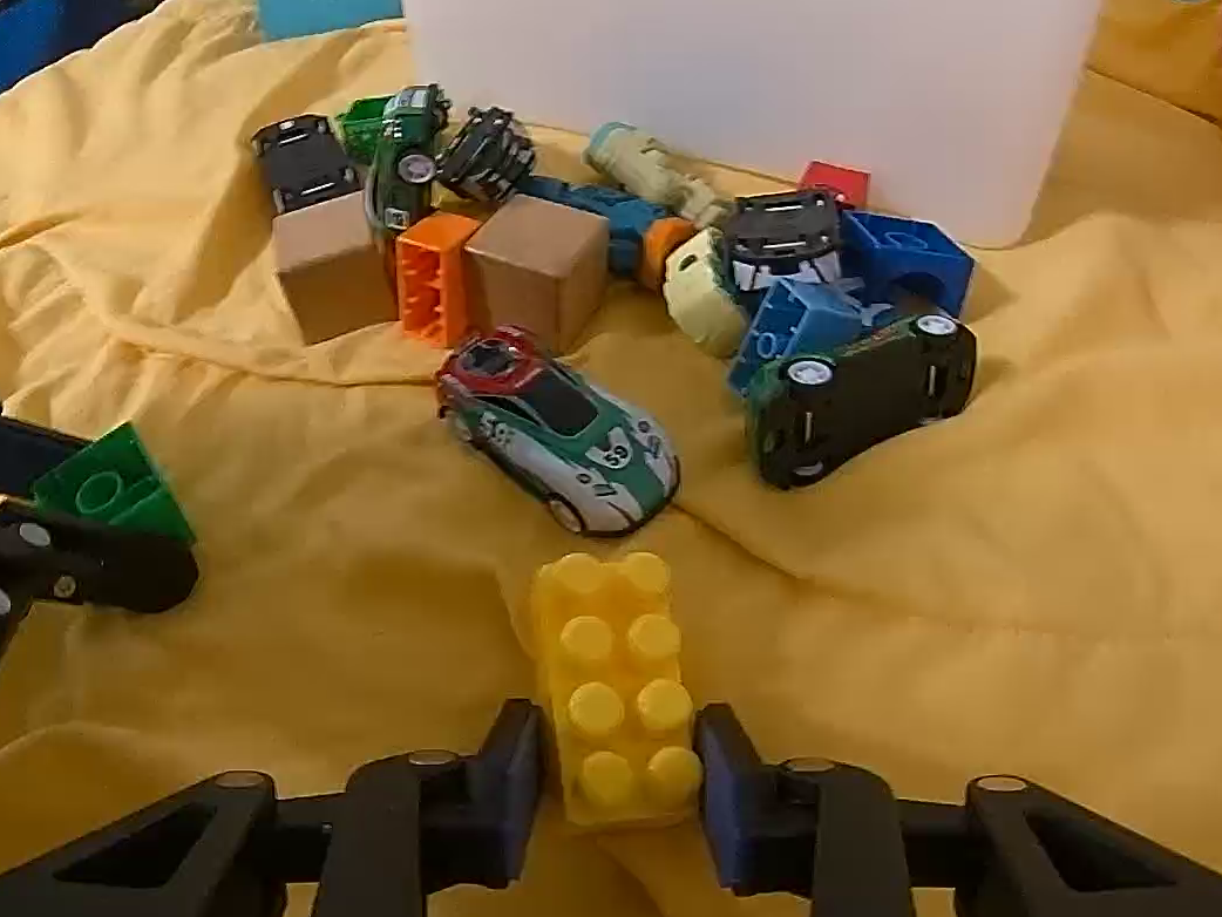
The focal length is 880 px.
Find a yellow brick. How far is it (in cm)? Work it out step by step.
Position in the image: (619, 688)
Edge pixels: (586, 552), (635, 825)
Apparent size = √((635 - 586)² + (825 - 552)²) = 277 px
True size ≈ 4.5 cm
Distance from the camera = focal length × true size / apparent size = 880 × 4.5 / 277 = 14.3 cm
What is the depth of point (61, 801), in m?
0.145
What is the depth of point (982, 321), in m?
0.233
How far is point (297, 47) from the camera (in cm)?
36.3
